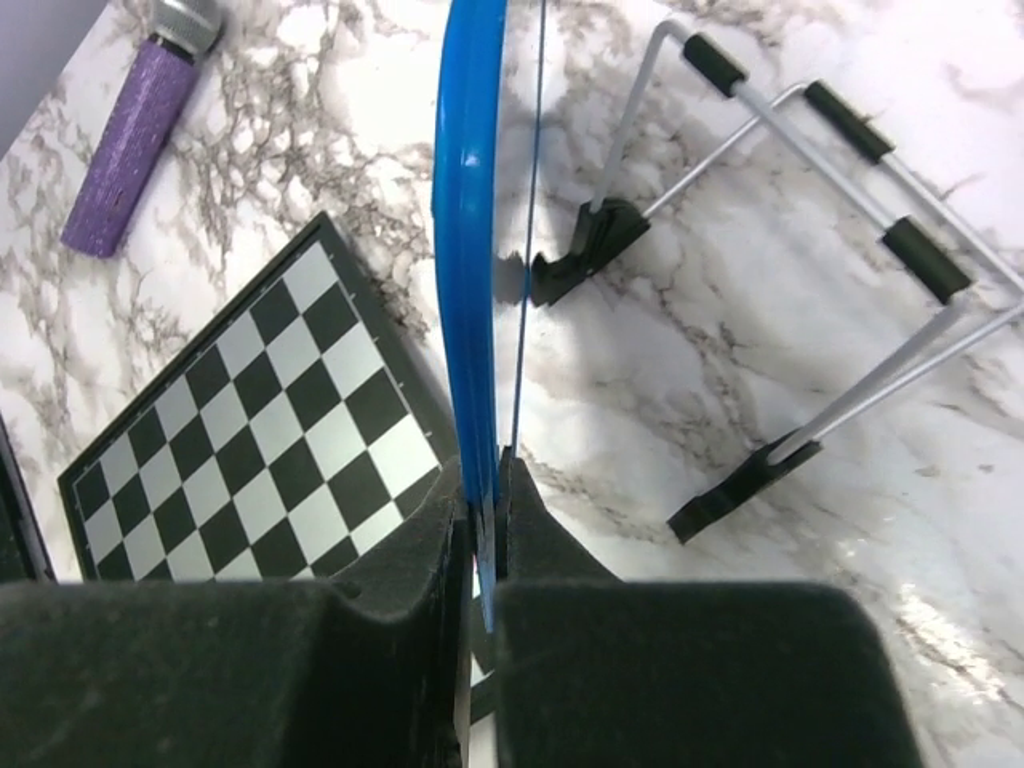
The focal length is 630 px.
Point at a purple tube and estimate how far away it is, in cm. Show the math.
Position in the image: (162, 76)
Endpoints: (81, 250), (173, 53)
Size in the image = √((173 − 81)² + (250 − 53)²) = 217 px
Real size ≈ 18.1 cm
Depth = focal length × real size ÷ size in the image = 630 × 18.1 ÷ 217 = 52.5 cm
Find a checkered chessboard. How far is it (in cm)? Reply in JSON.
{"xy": [282, 447], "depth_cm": 39.8}
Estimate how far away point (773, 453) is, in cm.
29.0
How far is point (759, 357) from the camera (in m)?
0.305
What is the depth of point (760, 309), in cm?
30.9
